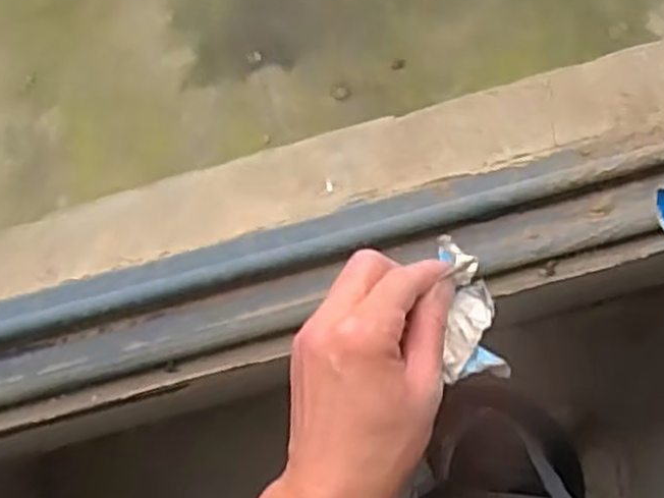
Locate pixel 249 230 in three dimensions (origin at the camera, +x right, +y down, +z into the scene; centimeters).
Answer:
(-5.3, -1.2, 54.0)

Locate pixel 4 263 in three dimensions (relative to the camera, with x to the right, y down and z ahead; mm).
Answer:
(-220, 9, 573)

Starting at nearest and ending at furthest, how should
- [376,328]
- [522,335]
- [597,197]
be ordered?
[376,328] → [597,197] → [522,335]

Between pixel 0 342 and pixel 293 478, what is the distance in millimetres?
241

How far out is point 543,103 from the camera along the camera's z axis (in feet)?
1.720

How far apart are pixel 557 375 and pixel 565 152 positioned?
859 mm

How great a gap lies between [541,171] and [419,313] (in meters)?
0.154

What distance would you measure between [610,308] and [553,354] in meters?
0.120

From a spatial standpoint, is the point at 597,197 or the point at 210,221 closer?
the point at 597,197

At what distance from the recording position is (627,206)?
487 mm

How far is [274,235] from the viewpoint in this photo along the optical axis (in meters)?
0.531

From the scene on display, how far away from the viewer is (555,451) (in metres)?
1.021

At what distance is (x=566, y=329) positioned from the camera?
4.200 feet

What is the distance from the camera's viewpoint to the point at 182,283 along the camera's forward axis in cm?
52.4

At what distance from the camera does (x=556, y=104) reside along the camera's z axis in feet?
1.711

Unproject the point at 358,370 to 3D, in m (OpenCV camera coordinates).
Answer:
(0.013, 0.056, 0.374)

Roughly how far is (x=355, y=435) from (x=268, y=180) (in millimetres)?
220

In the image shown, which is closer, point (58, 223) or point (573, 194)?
point (573, 194)

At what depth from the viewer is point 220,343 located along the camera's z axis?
20.12 inches

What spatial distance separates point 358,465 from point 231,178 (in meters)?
0.242

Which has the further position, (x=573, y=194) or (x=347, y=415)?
(x=573, y=194)

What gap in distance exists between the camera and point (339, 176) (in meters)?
0.538

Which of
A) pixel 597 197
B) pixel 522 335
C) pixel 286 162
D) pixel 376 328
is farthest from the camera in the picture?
pixel 522 335
